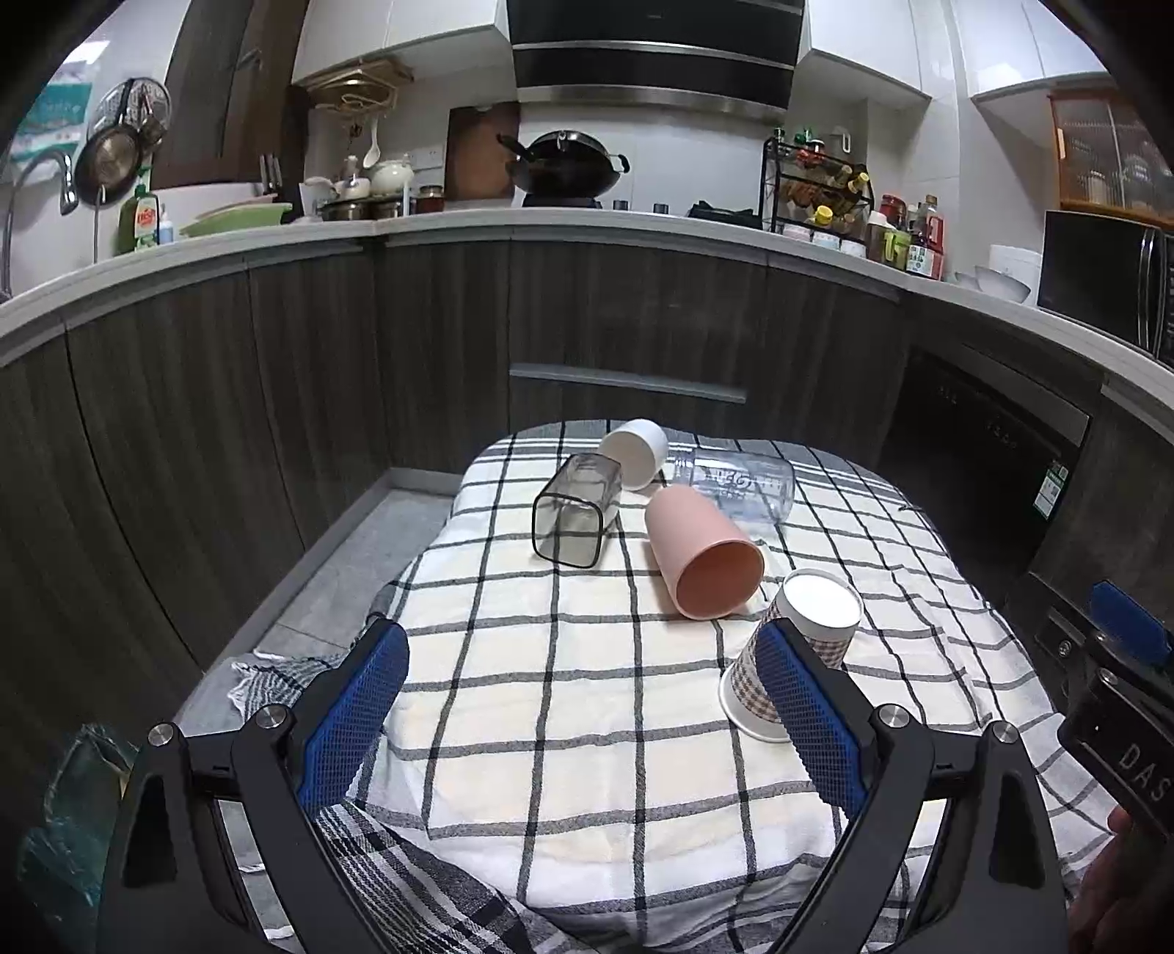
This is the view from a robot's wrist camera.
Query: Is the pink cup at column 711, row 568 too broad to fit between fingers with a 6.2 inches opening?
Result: no
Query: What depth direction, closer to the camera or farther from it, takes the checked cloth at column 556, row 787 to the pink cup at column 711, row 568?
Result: farther
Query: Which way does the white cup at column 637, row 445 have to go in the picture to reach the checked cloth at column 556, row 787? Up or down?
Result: down
